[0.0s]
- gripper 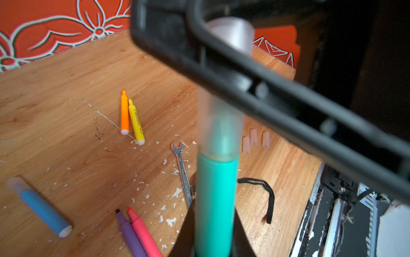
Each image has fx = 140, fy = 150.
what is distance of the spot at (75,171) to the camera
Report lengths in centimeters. About 26.6 centimeters from the camera.
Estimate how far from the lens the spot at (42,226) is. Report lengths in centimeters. Somewhere near 22.2 centimeters.
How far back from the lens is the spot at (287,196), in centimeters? Estimated at 29.5 centimeters.
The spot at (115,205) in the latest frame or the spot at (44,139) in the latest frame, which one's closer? The spot at (115,205) in the latest frame is nearer the lens.
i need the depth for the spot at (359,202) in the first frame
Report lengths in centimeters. 31.0 centimeters from the camera.
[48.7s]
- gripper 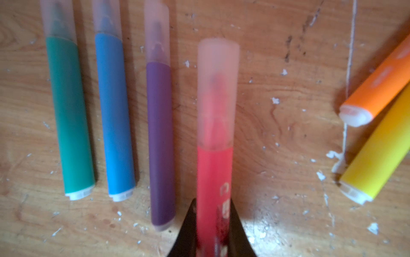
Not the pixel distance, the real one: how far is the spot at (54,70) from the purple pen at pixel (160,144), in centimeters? 8.1 centimeters
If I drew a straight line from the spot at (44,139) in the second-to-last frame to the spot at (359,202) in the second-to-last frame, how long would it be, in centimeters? I'd say 66.6 centimeters.
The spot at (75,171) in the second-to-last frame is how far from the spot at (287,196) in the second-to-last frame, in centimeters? Best guess: 41.2 centimeters.
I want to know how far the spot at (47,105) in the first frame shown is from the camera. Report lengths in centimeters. About 32.2 centimeters from the camera.
